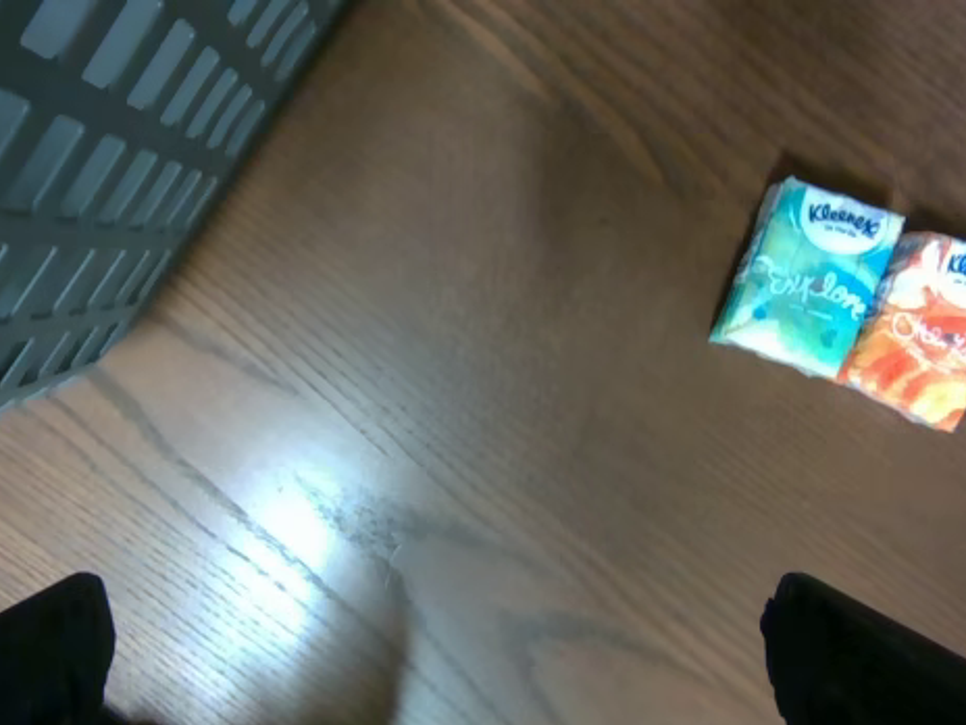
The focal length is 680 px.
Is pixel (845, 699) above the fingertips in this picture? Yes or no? no
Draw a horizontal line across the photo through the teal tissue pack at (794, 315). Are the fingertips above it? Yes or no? no
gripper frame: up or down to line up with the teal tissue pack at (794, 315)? down
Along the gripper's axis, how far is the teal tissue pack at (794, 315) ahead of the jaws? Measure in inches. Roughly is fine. 8 inches
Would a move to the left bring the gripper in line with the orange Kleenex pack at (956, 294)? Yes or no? no
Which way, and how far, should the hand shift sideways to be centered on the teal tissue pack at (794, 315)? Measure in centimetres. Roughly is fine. right: 15 centimetres
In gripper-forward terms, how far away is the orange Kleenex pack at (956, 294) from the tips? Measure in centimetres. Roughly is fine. 20 centimetres
